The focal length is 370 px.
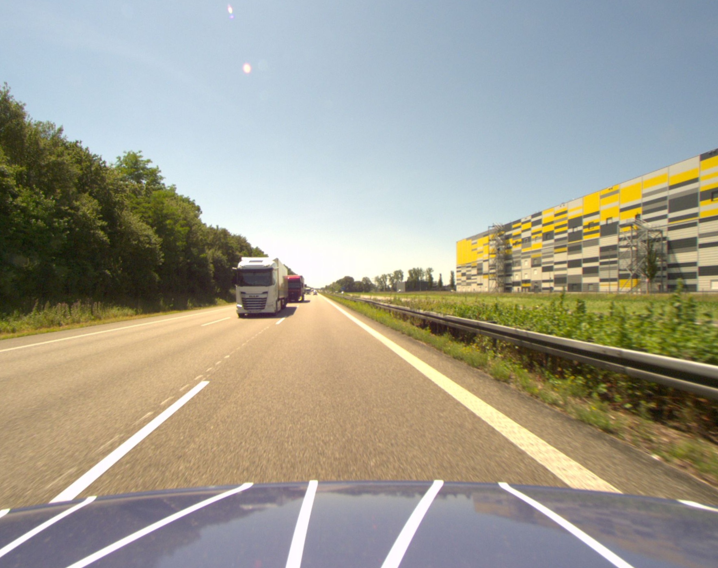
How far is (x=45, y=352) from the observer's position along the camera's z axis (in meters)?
10.2

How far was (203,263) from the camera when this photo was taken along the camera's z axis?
51.6m

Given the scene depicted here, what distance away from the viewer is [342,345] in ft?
36.0

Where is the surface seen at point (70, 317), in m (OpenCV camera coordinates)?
(-17.22, 1.98, 19.83)

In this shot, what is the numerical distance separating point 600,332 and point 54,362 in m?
11.8

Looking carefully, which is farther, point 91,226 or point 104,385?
point 91,226

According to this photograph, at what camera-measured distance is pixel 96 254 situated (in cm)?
2837

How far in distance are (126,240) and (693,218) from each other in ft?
342

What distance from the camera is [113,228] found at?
96.8 feet

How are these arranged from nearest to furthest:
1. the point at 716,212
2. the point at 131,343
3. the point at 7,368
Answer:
1. the point at 7,368
2. the point at 131,343
3. the point at 716,212

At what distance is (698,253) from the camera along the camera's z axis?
84.4m

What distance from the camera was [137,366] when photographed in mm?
8231

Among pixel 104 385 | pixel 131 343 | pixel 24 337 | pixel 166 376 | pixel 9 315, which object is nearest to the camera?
pixel 104 385

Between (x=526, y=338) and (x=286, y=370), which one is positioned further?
(x=286, y=370)

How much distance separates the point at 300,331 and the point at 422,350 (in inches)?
257

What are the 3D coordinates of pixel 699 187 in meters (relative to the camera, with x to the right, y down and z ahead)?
(67.35, -19.29, 84.75)

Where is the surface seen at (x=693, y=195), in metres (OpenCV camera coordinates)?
(67.34, -17.82, 85.97)

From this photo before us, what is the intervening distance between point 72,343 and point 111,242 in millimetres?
22723

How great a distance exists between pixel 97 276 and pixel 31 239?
20.4 feet

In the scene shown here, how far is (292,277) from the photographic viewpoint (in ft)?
170

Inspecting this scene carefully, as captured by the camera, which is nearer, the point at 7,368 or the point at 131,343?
the point at 7,368

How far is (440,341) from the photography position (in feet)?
35.0

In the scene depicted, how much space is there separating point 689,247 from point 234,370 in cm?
10559
